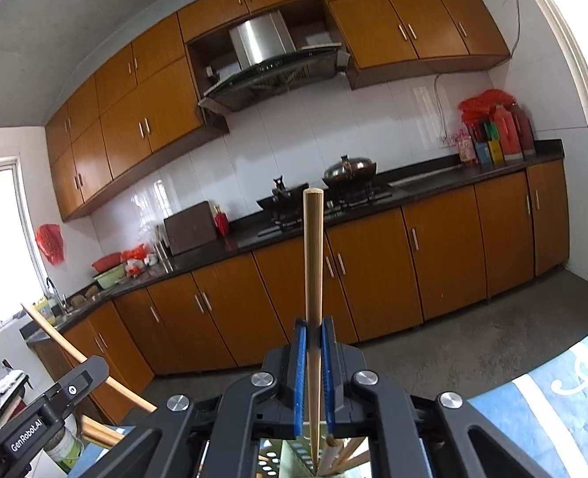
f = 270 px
Which is farther out, point (x=153, y=341) or point (x=423, y=251)? point (x=153, y=341)
Which is farther out, point (x=109, y=209) or point (x=118, y=127)? point (x=109, y=209)
Which is farther out, point (x=96, y=161) or point (x=544, y=244)? point (x=96, y=161)
What distance is point (x=499, y=405) from the camera at? 0.25 m
So how far is point (x=118, y=127) from point (x=96, y=161)? 0.33 m
